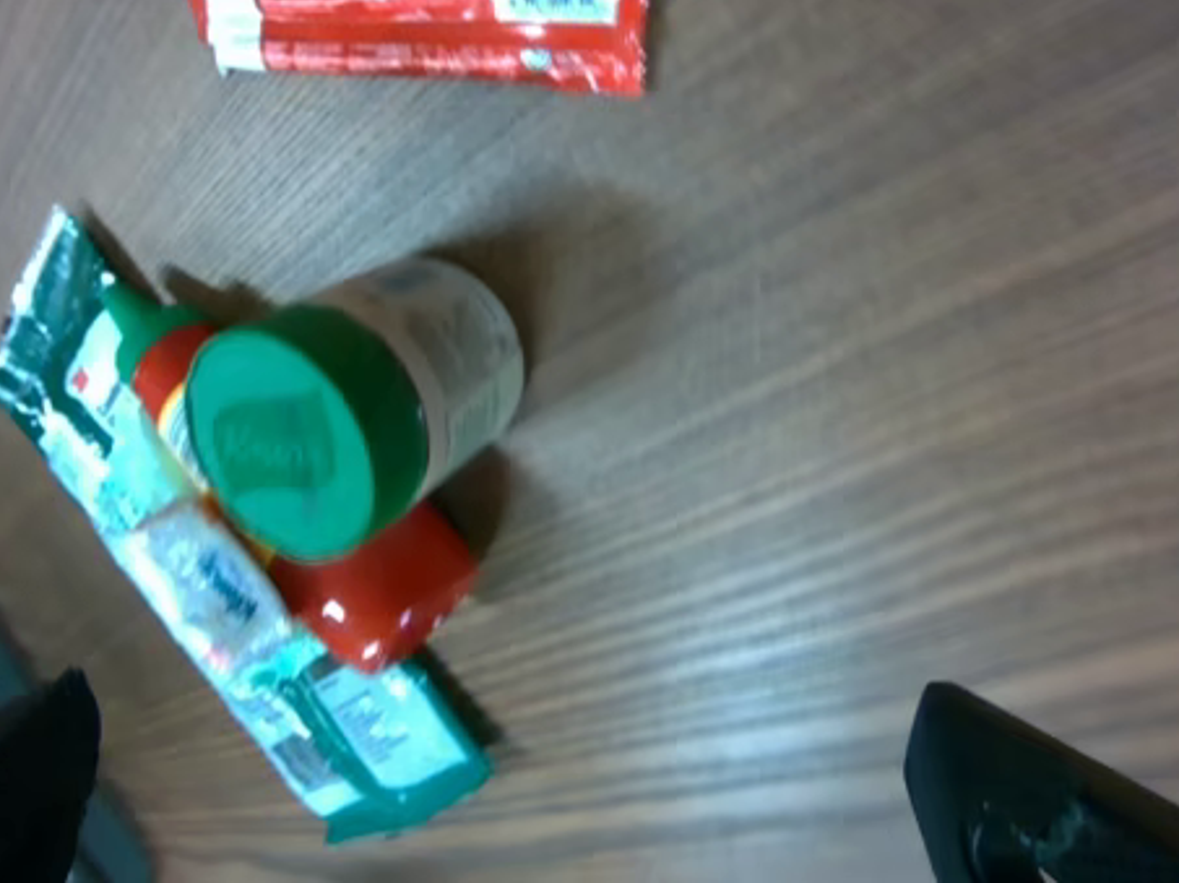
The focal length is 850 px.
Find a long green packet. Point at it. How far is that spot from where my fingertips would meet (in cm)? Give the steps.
Where the fingertips would meet: at (500, 721), depth ≈ 9.5 cm
Long green packet: at (381, 761), depth ≈ 36.8 cm
Ahead = object depth - fingertip depth = 36.8 - 9.5 = 27.3 cm
Right of the fingertips ≈ -5.3 cm
Down from the fingertips ≈ 11.8 cm
Total distance = √(ahead² + right² + down²) = √(27.3² + (-5.3)² + 11.8²) = 30.2 cm
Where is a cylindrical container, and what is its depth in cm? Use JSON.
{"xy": [357, 392], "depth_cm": 20.4}
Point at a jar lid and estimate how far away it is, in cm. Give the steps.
Position in the image: (305, 410)
Edge pixels: (264, 321), (356, 542)
Apparent span = √((356 - 264)² + (542 - 321)²) = 239 px
Real span ≈ 6.0 cm
Distance from the camera = focal length × real span / apparent span = 850 × 6.0 / 239 = 21.3 cm
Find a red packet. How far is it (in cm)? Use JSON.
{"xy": [524, 22], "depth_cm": 21.8}
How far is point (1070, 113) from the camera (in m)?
0.178
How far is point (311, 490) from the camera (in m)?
0.218
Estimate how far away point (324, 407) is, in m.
0.204
